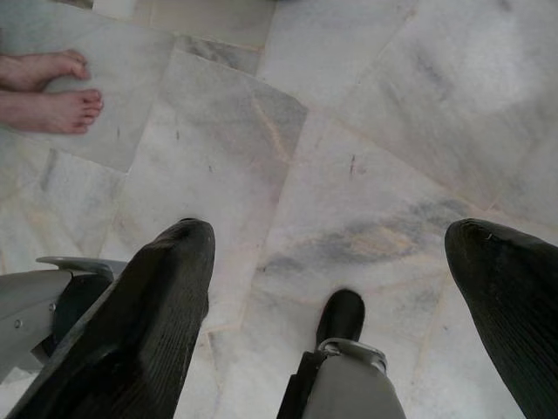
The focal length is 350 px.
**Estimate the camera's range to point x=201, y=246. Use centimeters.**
It's 9 cm away.

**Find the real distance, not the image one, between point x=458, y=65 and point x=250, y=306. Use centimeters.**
Just about 58 cm.

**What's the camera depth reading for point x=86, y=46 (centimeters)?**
The depth is 79 cm.

